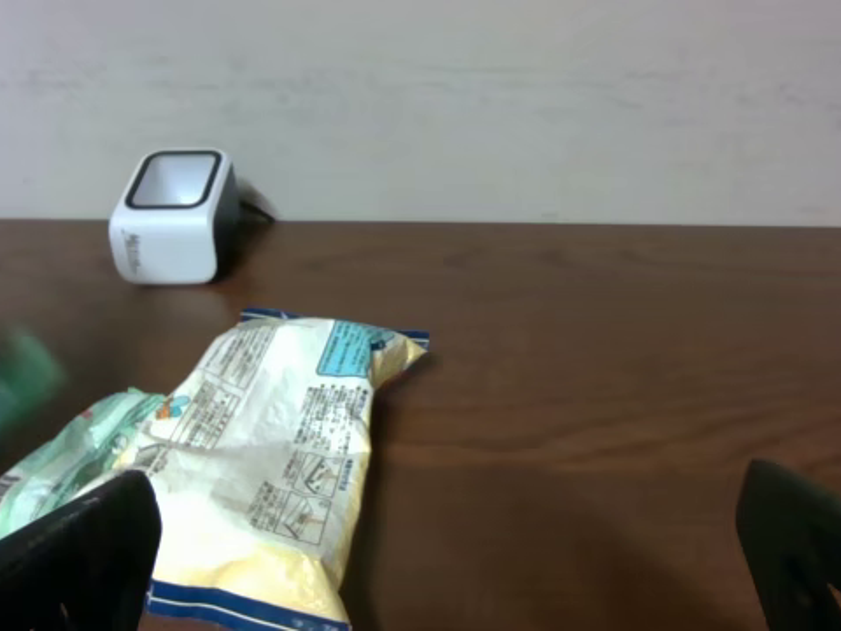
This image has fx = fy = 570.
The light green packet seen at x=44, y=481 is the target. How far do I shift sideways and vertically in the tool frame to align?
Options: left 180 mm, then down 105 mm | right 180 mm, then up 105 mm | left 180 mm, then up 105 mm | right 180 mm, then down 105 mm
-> left 180 mm, then down 105 mm
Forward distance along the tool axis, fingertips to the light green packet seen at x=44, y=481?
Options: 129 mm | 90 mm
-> 129 mm
